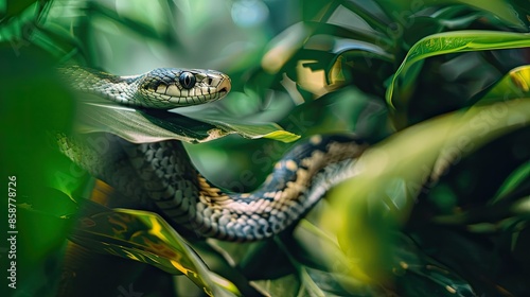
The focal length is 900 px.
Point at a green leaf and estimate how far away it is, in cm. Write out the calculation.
Position in the image: (168, 125)
Edges: (81, 119), (297, 136)
Apparent span = √((297 - 81)² + (136 - 119)²) = 217 px
Physical span ≈ 7.5 cm
Distance from the camera = focal length · physical span / apparent span = 900 · 7.5 / 217 = 31.1 cm
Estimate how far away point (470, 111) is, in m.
0.359
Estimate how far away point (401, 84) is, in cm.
35.8
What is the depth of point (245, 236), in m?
0.339
